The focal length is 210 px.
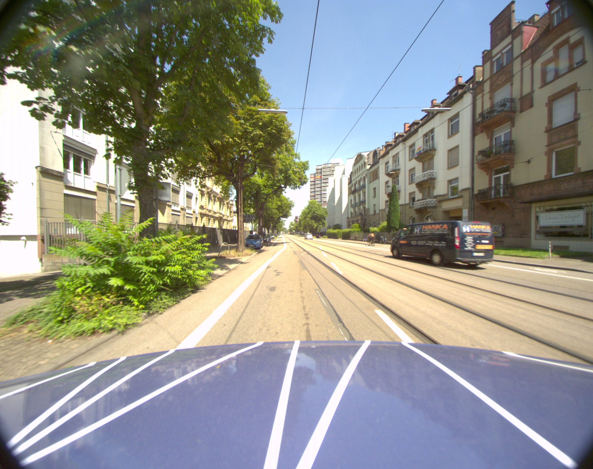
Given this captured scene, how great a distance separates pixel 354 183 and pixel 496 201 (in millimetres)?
37321

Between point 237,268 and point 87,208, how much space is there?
39.7 ft

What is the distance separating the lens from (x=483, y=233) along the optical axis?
23.4 ft

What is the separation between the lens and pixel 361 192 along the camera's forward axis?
48.7 metres

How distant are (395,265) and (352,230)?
31995mm

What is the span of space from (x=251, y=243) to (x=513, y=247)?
1759 cm

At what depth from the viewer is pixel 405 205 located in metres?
32.4

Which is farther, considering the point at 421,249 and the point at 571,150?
the point at 571,150

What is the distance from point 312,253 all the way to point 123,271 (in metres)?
10.8

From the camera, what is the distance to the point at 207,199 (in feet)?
118

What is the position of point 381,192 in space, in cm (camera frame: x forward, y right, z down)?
(3969, 1589, -851)

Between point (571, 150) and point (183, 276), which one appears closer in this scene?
point (183, 276)

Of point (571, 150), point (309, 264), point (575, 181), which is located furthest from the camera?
point (571, 150)

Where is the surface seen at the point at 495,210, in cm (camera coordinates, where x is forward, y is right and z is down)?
(1853, 1764, -237)

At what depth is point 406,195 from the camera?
32072mm

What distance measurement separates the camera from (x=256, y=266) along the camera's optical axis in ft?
35.0

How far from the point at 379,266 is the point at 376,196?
3699 centimetres

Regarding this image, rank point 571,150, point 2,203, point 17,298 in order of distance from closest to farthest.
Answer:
point 2,203 → point 17,298 → point 571,150

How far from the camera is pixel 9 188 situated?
5016mm

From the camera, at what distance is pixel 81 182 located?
1363 cm

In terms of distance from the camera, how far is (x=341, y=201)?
73.9 metres

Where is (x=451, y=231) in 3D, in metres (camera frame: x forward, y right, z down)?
(8.30, 6.12, -0.22)

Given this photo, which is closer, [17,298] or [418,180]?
[17,298]
